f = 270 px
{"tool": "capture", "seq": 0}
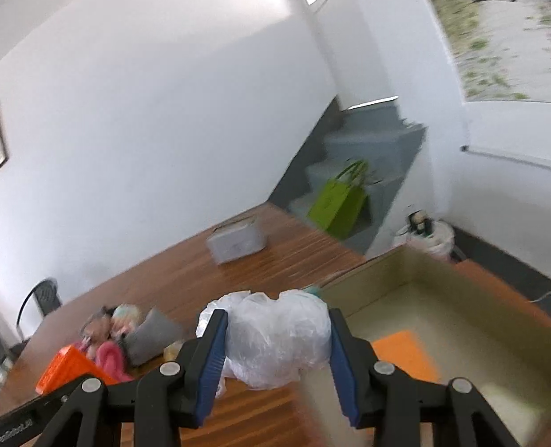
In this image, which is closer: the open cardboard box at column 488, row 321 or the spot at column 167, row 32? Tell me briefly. The open cardboard box at column 488, row 321 is closer.
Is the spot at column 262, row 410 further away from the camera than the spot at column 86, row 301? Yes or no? no
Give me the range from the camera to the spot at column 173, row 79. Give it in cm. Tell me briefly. About 165.1 cm from the camera.
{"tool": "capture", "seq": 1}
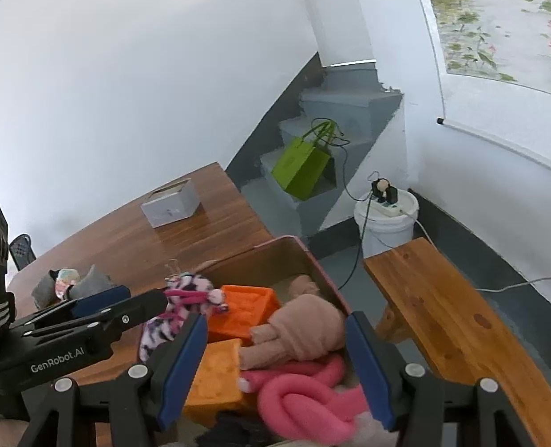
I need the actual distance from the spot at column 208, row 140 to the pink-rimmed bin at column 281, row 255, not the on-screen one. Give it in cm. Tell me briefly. Somewhere around 178.8 cm.
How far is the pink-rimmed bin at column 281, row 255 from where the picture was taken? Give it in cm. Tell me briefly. The depth is 29.0 cm.
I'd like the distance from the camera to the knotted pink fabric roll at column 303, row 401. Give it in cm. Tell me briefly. Close to 12.6 cm.
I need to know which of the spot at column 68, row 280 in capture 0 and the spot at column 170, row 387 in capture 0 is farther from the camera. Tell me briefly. The spot at column 68, row 280 in capture 0, I'd say.
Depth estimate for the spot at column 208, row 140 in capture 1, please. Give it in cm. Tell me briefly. The camera is 188.5 cm from the spot at column 208, row 140 in capture 1.
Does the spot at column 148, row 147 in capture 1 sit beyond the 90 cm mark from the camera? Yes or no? yes
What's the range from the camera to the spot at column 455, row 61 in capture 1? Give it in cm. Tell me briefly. Somewhere near 69.1 cm.
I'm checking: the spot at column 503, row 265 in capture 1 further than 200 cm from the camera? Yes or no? no
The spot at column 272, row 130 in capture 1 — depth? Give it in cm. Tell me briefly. Somewhere near 198.1 cm.
